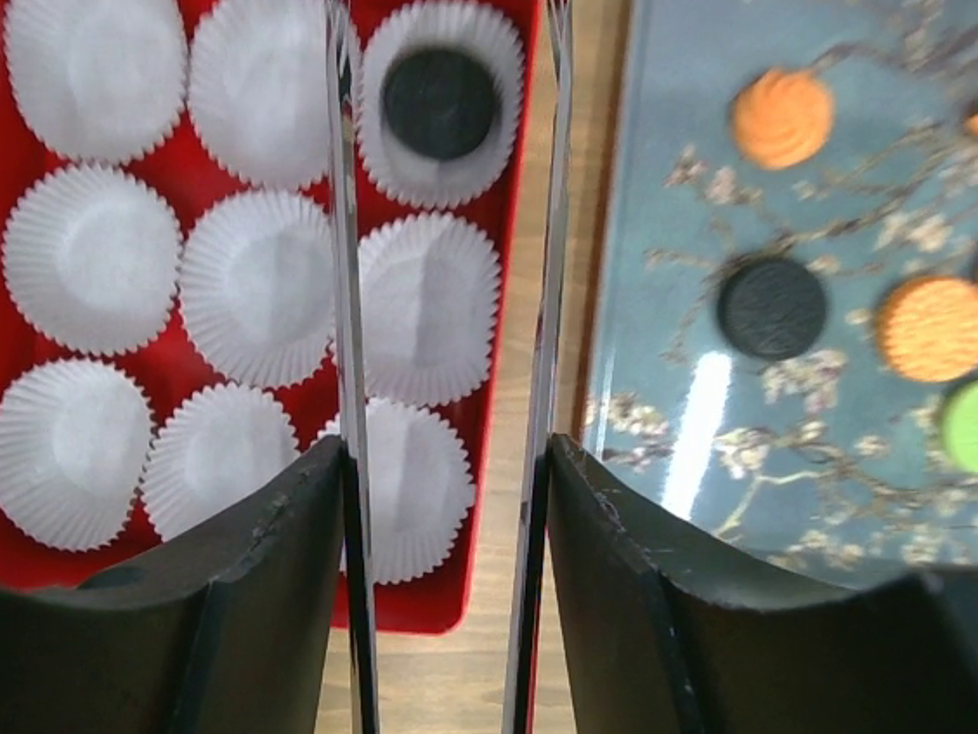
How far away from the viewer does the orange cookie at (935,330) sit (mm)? 298 mm
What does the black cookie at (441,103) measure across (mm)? 48 mm
